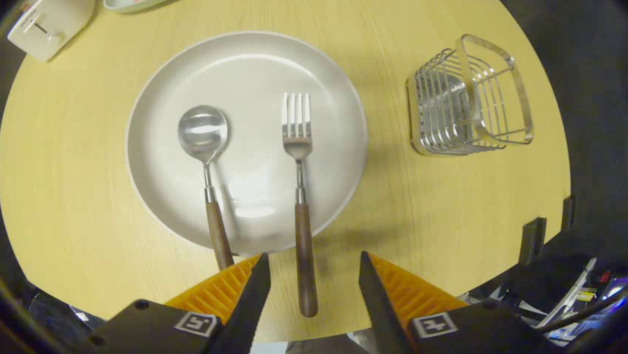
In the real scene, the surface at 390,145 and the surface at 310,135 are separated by 7.9 cm, point to point.
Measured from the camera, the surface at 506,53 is 13.6 cm away.
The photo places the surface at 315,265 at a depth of 20.4 cm.
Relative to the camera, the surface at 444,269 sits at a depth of 21.8 cm.
